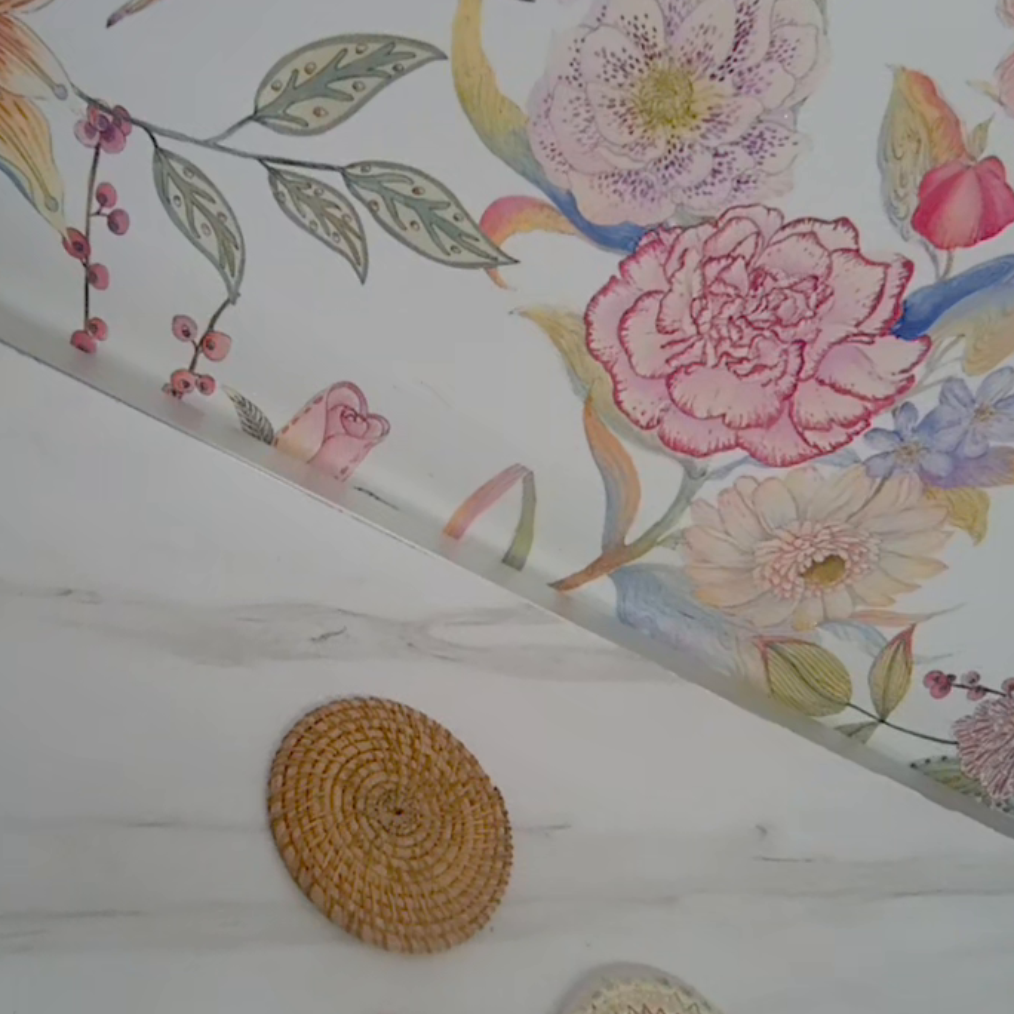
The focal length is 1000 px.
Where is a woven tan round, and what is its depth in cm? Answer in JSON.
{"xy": [393, 835], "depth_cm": 40.5}
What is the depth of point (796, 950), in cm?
45.8
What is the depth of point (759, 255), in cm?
46.9
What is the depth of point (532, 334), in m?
0.507
